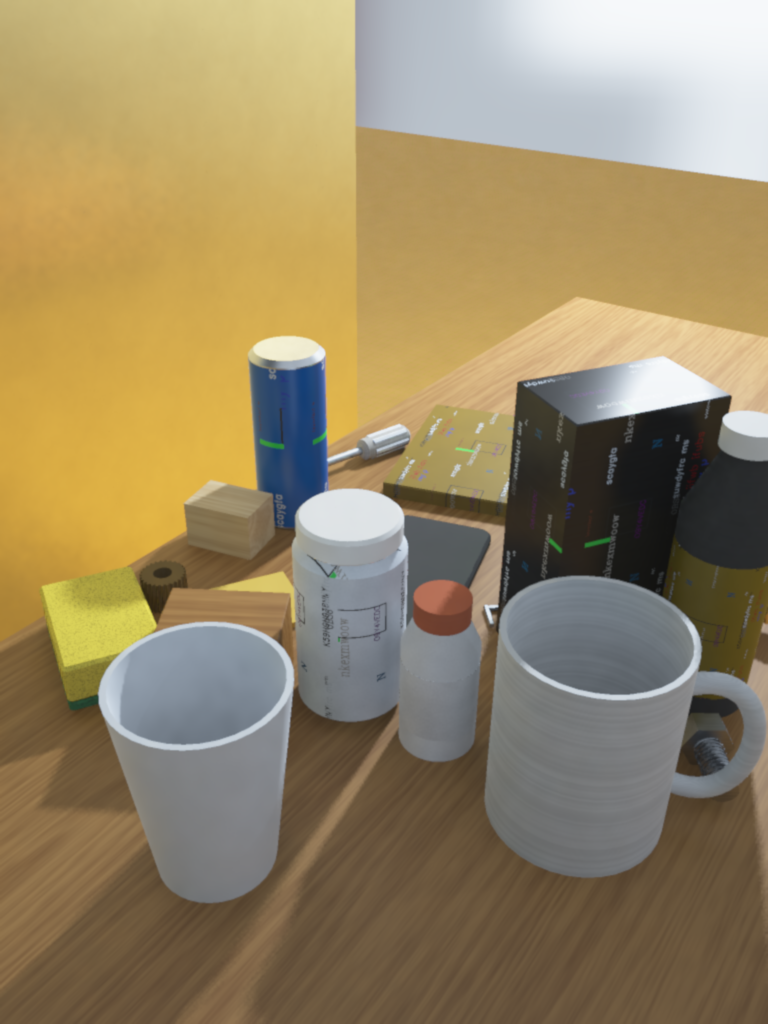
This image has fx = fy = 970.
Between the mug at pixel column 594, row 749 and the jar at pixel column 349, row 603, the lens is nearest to the mug.
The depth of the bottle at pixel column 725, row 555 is 496 mm.
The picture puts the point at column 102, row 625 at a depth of 569 mm.
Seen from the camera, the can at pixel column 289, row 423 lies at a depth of 669 mm.
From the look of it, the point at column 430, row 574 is 657 mm from the camera.
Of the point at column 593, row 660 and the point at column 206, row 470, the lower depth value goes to the point at column 593, row 660.
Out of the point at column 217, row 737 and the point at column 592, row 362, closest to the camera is the point at column 217, row 737.
